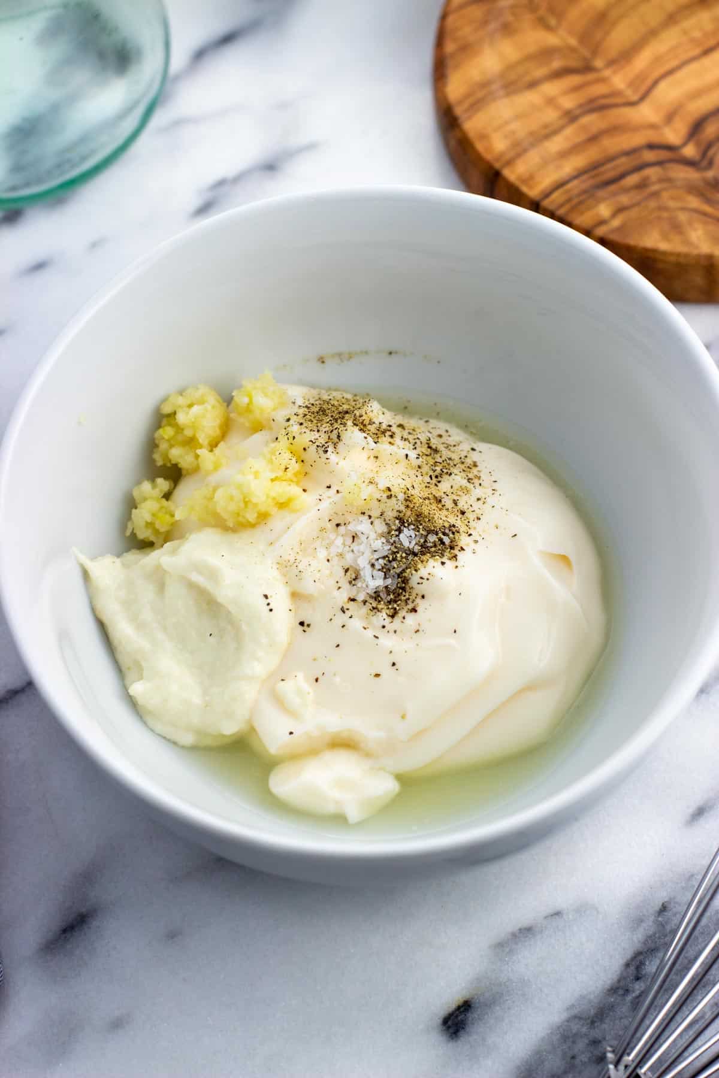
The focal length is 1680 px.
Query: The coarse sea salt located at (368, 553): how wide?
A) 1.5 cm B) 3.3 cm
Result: A) 1.5 cm
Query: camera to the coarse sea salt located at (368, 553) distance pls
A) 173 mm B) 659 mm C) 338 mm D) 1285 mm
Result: C) 338 mm
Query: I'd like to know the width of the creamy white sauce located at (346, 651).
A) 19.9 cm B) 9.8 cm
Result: B) 9.8 cm
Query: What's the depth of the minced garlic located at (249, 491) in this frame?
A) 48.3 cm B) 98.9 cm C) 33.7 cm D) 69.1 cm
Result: C) 33.7 cm
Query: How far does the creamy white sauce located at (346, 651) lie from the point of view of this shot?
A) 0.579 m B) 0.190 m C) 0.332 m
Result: C) 0.332 m
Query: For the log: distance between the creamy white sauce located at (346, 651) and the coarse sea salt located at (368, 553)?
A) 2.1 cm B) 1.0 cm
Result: A) 2.1 cm
